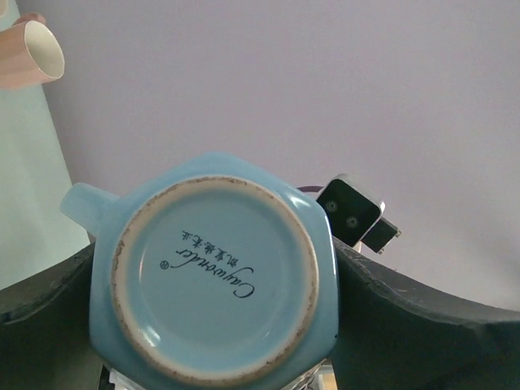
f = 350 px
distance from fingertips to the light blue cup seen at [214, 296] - 6.8 centimeters.
